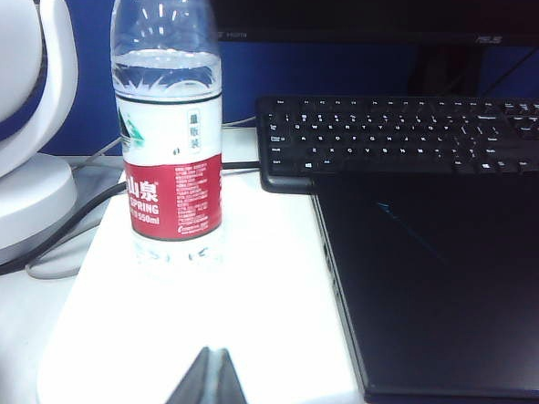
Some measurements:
<question>What horizontal-and-vertical displacement aligns the gripper with the white fan seen at (8, 53) in metres?</question>
<answer>0.192 m to the left, then 0.011 m up</answer>
<question>Should you shift left or right to be lined up with the lid seen at (439, 277)?</question>
<answer>right</answer>
<question>How far does the arm still need to advance before the fingertips are even with the lid seen at (439, 277) in metres?</question>
<answer>0.134 m</answer>
<question>fingertips to the white fan seen at (8, 53), forward component along the gripper's axis only in metres?</question>
<answer>0.279 m</answer>
